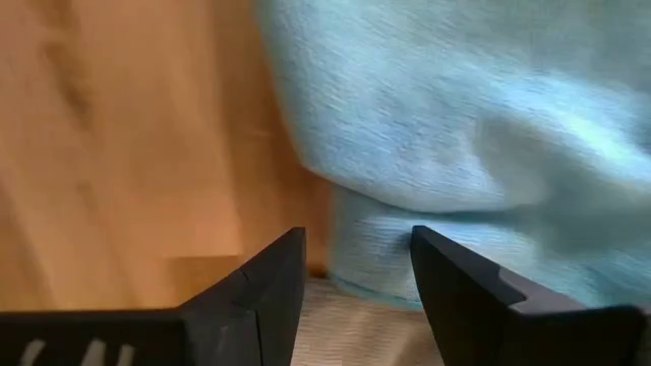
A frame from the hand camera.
* **the cloth @ (x=466, y=103) side-to-side offset from the fingertips:** 33mm to the right.
* **Image-frame vertical shift to point the gripper at the cloth @ (x=466, y=103):** Up.
* **the cloth @ (x=466, y=103) z-depth:** 104mm.
